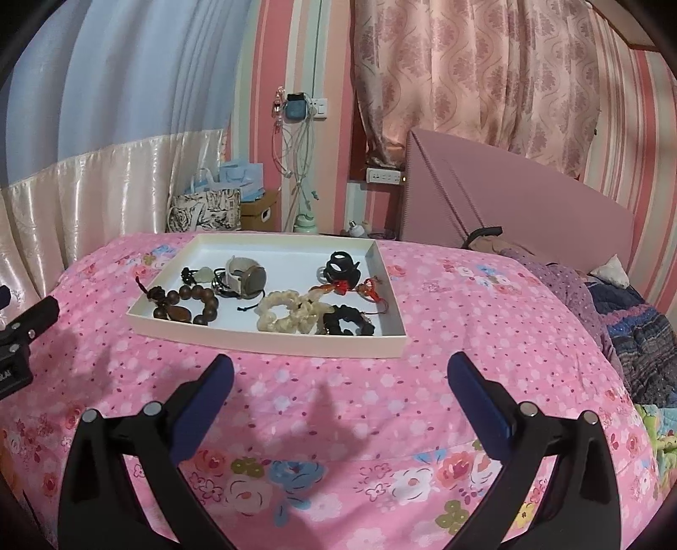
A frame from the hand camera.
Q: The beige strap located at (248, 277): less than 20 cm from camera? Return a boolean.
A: false
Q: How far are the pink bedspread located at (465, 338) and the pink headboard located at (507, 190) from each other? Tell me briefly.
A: Estimated: 101.9 cm.
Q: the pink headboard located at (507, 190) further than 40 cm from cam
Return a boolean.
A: true
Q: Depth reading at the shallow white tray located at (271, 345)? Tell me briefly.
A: 25.3 cm, roughly.
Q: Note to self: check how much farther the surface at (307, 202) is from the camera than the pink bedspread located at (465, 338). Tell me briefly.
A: 82.1 cm more distance.
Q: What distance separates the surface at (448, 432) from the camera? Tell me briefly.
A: About 18.9 cm from the camera.
